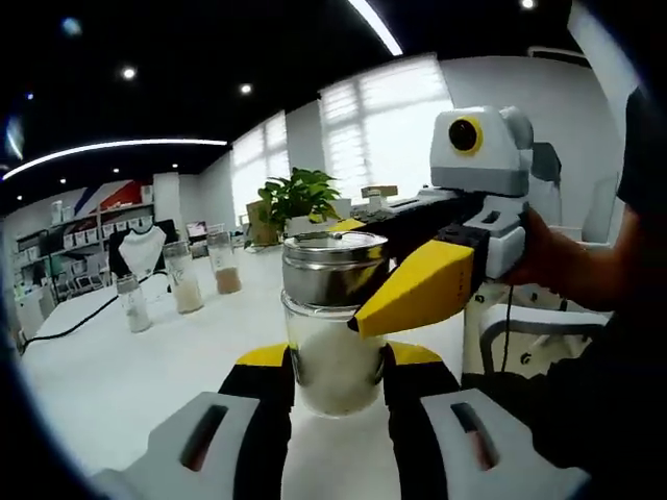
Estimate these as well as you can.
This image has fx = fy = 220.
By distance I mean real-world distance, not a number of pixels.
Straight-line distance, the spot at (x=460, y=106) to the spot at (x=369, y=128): 1.11 meters.
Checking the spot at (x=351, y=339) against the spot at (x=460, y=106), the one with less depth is the spot at (x=351, y=339).
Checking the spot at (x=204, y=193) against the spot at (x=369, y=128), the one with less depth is the spot at (x=369, y=128).
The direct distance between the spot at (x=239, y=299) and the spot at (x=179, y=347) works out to 0.17 meters.
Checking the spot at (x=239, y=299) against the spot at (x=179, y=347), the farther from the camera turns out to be the spot at (x=239, y=299).
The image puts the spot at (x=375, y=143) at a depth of 2.33 meters.
